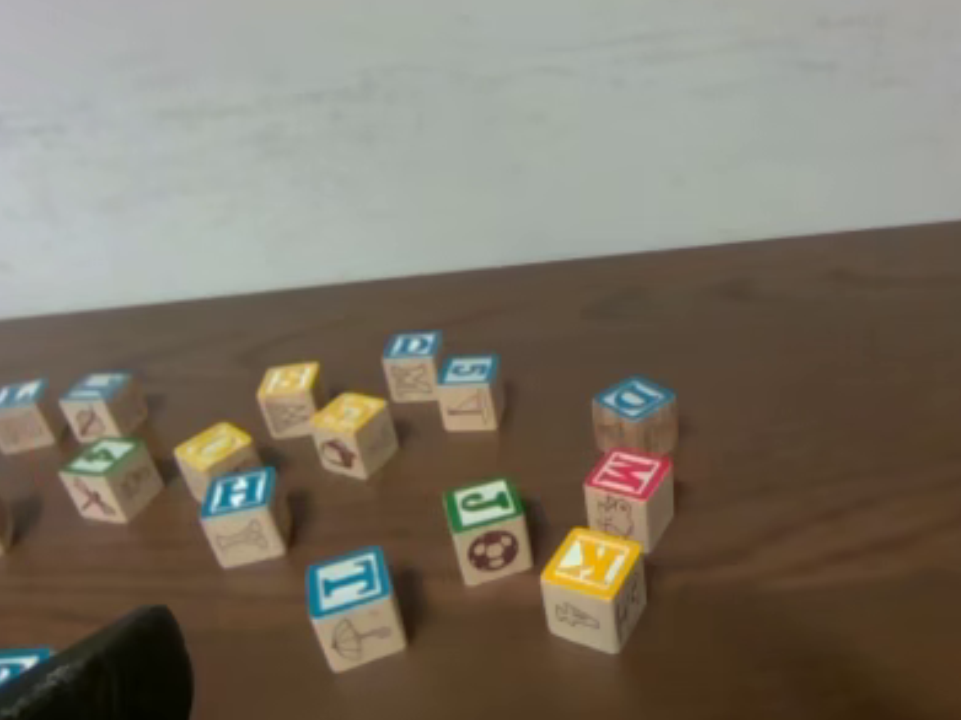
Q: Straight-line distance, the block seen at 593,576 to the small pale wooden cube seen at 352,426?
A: about 0.162 m
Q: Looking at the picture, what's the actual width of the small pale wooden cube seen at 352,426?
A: about 0.042 m
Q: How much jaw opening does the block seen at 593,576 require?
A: about 0.043 m
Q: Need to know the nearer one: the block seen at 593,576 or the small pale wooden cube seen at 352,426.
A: the block
